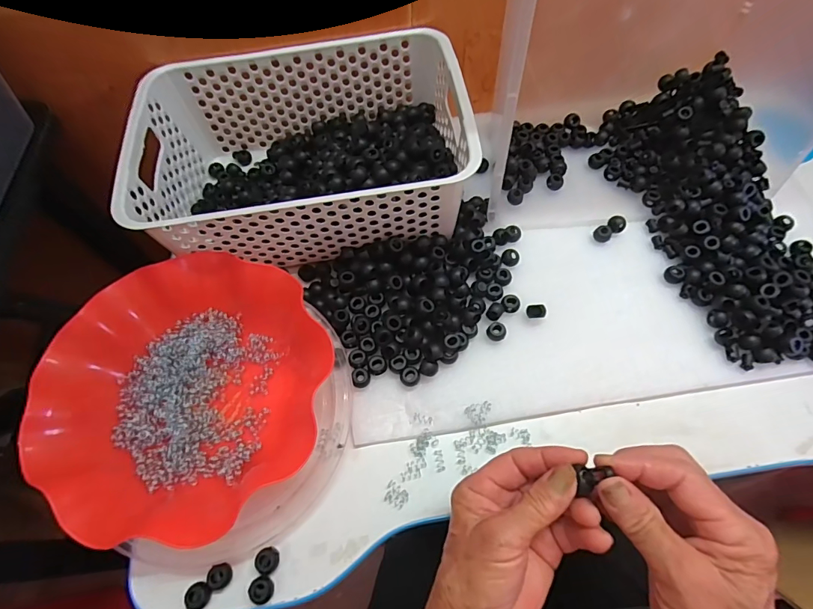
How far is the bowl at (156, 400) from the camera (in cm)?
36.2
